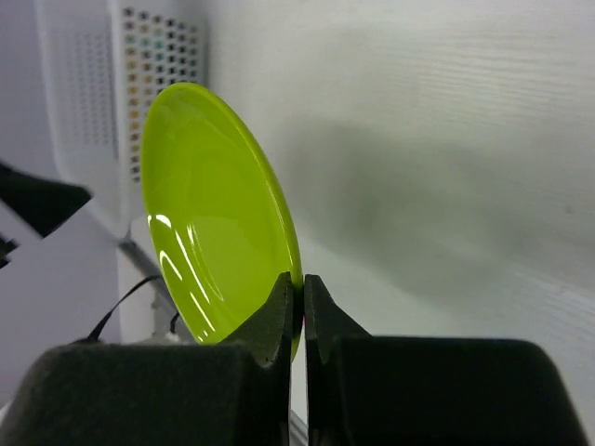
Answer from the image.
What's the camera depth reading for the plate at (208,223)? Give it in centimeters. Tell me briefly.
21.6 centimeters or so.
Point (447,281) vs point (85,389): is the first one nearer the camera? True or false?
false
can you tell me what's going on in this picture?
a dark gripper is holding a shiny lime-green plate above a pale surface, with a blurry white perforated object and some dark items off to the left.
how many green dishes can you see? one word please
one
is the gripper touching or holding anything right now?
yes, it's holding a dish by its rim.
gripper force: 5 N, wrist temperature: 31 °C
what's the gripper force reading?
it's 5 N
